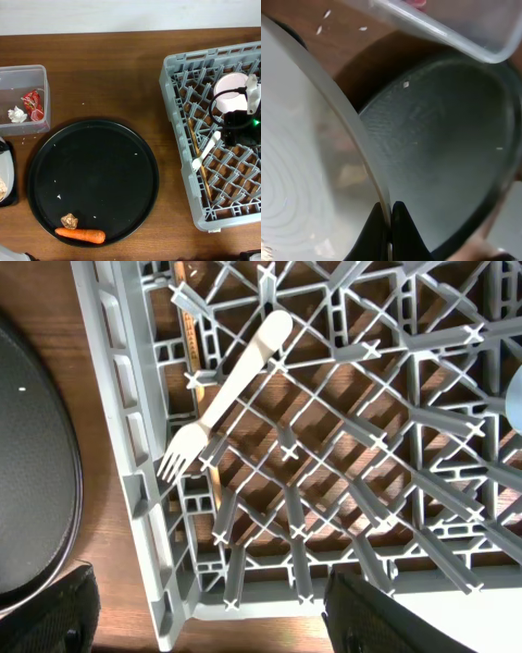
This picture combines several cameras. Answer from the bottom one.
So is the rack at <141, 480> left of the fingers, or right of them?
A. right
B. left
B. left
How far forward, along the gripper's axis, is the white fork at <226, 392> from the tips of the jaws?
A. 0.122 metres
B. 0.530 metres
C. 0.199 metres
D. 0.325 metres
C. 0.199 metres
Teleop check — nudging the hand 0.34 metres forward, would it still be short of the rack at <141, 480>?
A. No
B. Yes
A. No
